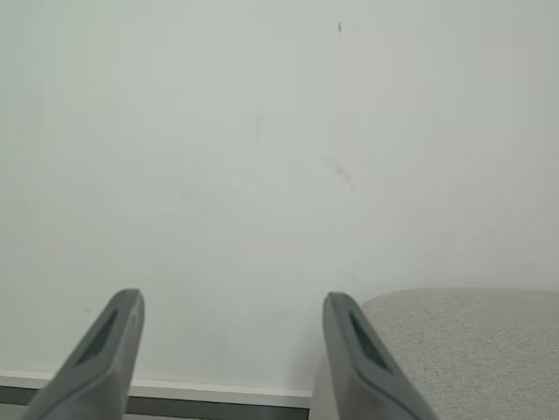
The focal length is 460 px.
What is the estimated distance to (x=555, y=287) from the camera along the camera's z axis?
66.2 cm

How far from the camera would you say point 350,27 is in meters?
0.56

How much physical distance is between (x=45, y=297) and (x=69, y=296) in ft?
0.13

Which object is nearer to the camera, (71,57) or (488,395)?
(488,395)

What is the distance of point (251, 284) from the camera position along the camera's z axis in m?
0.66

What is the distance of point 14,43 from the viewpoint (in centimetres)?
55.1

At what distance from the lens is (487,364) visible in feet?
1.20

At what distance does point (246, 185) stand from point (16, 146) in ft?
1.01

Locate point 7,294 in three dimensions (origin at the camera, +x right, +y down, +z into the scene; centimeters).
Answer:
(-41.8, 12.7, 65.5)

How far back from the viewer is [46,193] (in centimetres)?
60.8

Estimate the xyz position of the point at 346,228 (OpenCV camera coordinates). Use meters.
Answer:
(0.090, 0.026, 0.632)

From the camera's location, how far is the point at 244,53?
1.848 feet

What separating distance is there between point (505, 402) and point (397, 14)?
1.391 feet

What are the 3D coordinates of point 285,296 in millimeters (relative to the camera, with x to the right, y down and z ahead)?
(7, 127, 663)

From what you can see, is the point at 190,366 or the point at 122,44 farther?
the point at 190,366

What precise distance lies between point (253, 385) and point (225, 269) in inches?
8.43

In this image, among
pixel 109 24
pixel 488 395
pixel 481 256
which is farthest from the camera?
pixel 481 256

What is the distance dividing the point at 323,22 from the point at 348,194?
20.5 cm

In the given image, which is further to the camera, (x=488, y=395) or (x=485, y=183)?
(x=485, y=183)

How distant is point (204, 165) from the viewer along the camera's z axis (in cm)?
60.2

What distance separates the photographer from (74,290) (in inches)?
25.74

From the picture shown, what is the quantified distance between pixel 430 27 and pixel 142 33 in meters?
0.33

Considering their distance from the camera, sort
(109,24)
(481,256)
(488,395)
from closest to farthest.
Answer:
(488,395) < (109,24) < (481,256)
